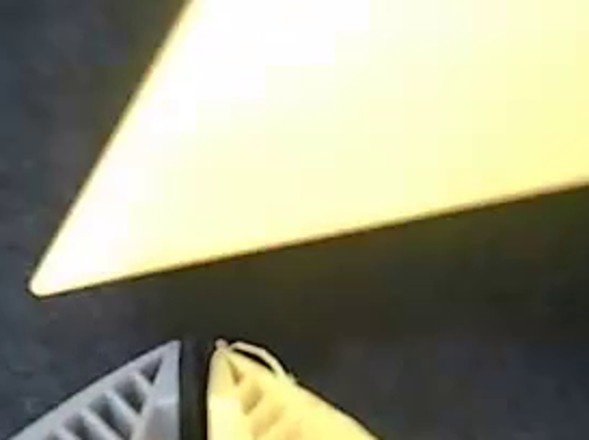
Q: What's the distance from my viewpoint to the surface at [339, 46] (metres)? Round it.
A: Somewhere near 0.11 metres.
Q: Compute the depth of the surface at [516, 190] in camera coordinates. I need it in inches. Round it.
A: The camera is 5 inches from the surface at [516, 190].
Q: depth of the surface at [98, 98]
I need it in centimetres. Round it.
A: 11 centimetres or so.
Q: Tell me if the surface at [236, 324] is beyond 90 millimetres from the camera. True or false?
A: true
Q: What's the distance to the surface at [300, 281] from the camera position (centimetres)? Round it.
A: It's roughly 12 centimetres from the lens.
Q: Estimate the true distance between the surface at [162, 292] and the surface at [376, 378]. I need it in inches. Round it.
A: I'd say 1 inch.
